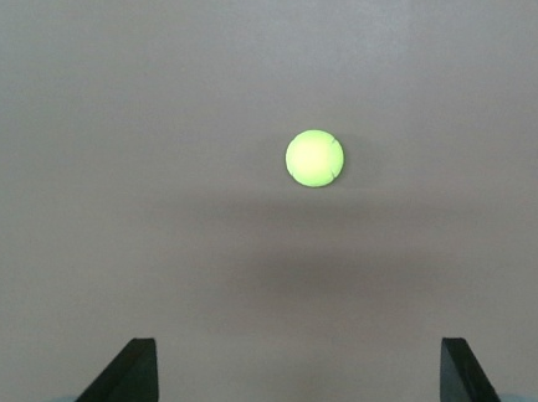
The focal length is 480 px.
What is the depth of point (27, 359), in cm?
64.1
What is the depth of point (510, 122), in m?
0.574
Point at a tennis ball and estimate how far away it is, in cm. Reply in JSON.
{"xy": [314, 155], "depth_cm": 53.7}
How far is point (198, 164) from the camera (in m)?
0.594
